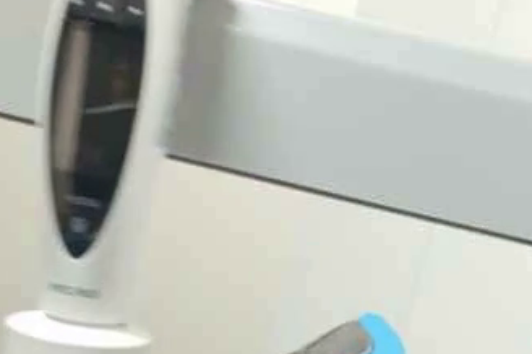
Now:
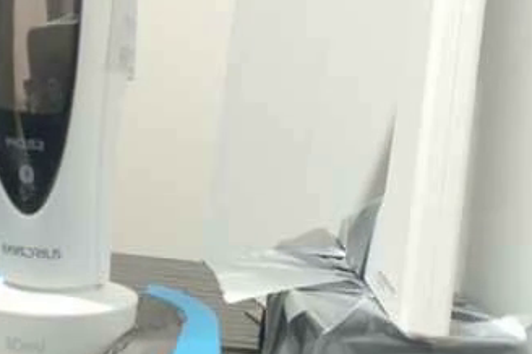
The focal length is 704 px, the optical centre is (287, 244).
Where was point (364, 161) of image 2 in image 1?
out of view
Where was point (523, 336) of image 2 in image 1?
out of view
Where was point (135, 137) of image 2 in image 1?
[191, 269]
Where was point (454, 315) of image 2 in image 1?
out of view
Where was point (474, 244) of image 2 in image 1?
out of view
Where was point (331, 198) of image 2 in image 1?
out of view
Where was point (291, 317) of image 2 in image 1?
out of view
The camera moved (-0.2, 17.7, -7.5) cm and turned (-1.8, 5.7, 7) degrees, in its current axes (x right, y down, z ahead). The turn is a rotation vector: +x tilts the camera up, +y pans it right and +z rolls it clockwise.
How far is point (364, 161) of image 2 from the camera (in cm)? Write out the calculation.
Same point in image 1: out of view, so can't triangulate
Depth ≈ 40.1 cm
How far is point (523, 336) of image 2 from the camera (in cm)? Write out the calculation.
Same point in image 1: out of view, so can't triangulate
Depth ≈ 29.6 cm
